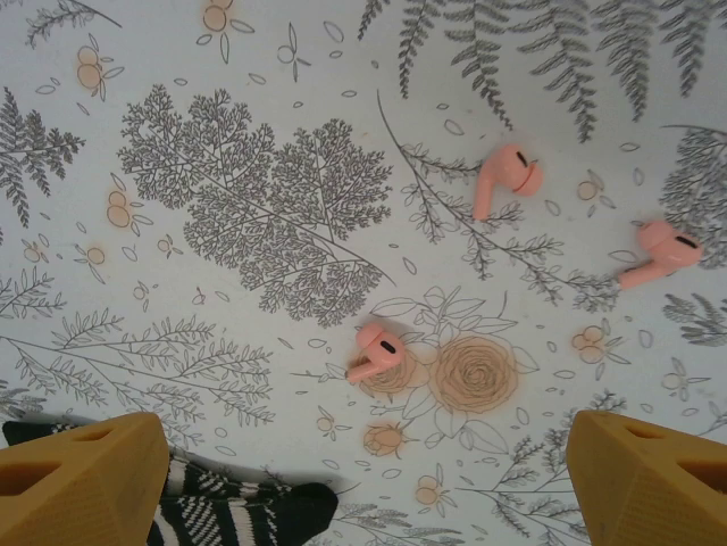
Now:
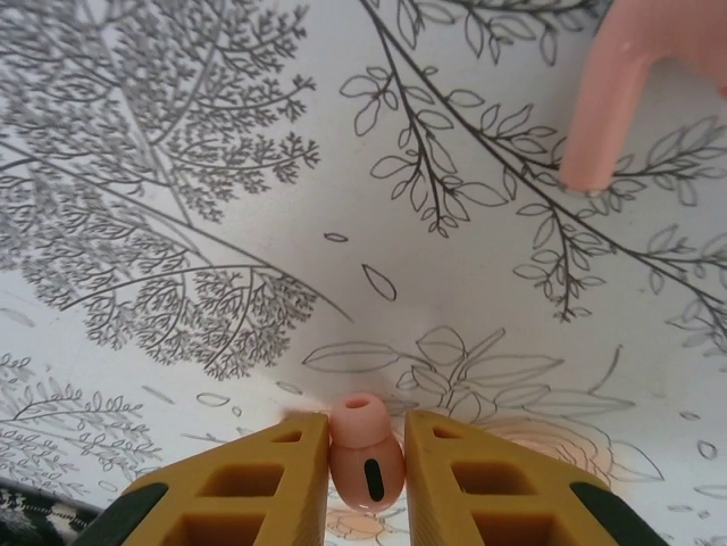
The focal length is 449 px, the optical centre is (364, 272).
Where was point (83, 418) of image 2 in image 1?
[230, 368]
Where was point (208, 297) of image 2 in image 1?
[331, 277]
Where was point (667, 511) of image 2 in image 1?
[546, 393]
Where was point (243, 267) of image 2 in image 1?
[351, 261]
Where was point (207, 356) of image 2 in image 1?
[321, 313]
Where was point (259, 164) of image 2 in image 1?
[367, 216]
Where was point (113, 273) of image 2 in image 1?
[287, 267]
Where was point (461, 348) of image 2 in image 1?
[443, 297]
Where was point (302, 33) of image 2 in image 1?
[390, 173]
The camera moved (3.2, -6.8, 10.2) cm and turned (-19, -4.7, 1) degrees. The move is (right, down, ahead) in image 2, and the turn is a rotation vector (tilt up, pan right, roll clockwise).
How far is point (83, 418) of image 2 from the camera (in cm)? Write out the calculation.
Match in image 1: (230, 368)
Lens distortion: small
Corrected for the turn = (230, 368) rotated by (19, 4.7, -1) degrees = (272, 219)
Parallax in y = 219 - 418 = -199 px
Pixels from centre = 219 - 272 = -53 px
Depth = (focal length · move down - pixels from centre · move ahead) / parallax = (449 · (-6.8) - (-53) · 10.2) / (-199) = (-3053.2 - (-540.6)) / (-199) = -2512.6 / (-199) = 12.6 cm
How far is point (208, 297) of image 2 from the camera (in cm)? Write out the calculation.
Match in image 1: (331, 277)
Lens distortion: small
Corrected for the turn = (331, 277) rotated by (19, 4.7, -1) degrees = (366, 123)
Parallax in y = 123 - 297 = -174 px
Pixels from centre = 123 - 272 = -149 px
Depth = (focal length · move down - pixels from centre · move ahead) / parallax = (449 · (-6.8) - (-149) · 10.2) / (-174) = (-3053.2 - (-1519.8)) / (-174) = -1533.4 / (-174) = 8.8 cm
